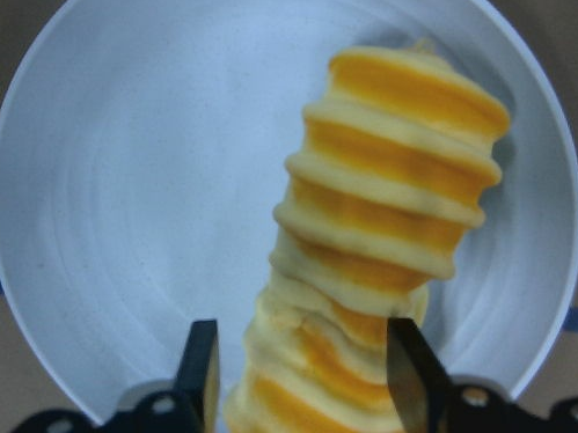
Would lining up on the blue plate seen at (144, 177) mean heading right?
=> no
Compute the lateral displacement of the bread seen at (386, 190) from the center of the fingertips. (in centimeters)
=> right 2.3
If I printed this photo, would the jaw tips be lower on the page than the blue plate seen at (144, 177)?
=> yes
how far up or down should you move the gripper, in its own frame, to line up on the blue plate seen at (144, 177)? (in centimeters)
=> up 4.3
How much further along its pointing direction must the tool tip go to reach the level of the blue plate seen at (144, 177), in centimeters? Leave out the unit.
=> 5.4
